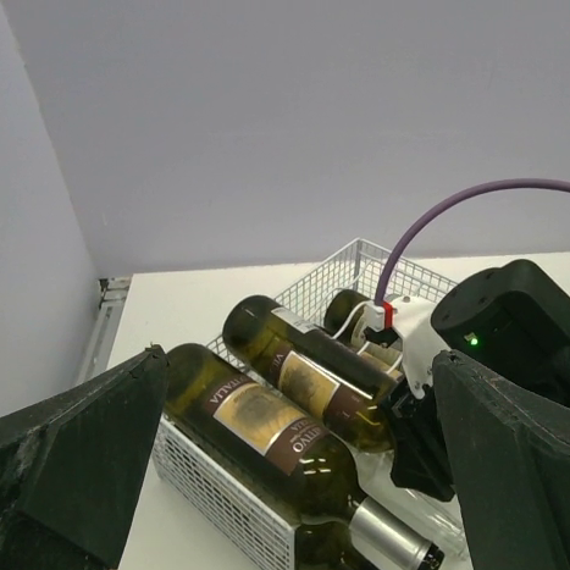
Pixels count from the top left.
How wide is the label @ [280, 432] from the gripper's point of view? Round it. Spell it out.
five centimetres
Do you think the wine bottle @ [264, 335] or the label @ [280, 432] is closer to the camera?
the label
